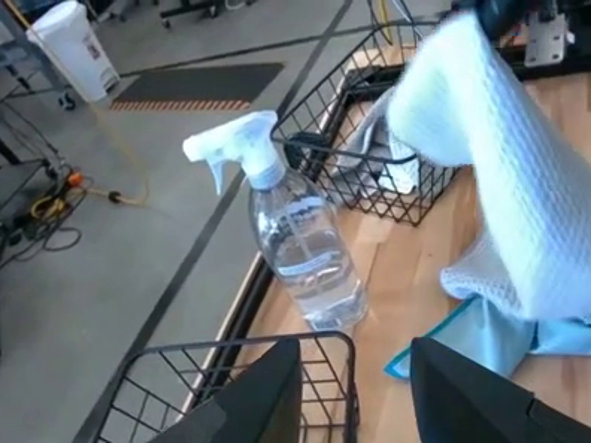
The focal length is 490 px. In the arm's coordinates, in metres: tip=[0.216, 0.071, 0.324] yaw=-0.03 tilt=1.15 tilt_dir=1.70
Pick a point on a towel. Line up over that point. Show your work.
Towel: at (569, 260)
Going straight down, the gripper lands: below the image
Offset right in the image ≈ 0.111 m
Offset up in the image ≈ 0.176 m
Image right, in the arm's axes = (cos(yaw), sin(yaw)) = (cos(-0.03), sin(-0.03)) = (1.000, -0.030)
Image up, in the arm's axes = (-sin(yaw), cos(yaw)) = (0.030, 1.000)
Move = offset right * image right + offset up * image up = 0.111 * (1.000, -0.030) + 0.176 * (0.030, 1.000) = (0.116, 0.173) m
Goal = tip + move = (0.216, 0.071) + (0.116, 0.173) = (0.332, 0.244) m
Distance to move = sqrt(0.116^2 + 0.173^2) = 0.208 m
Lined up to begin with (within 0.02 m)? 0.208 >= 0.02, so no
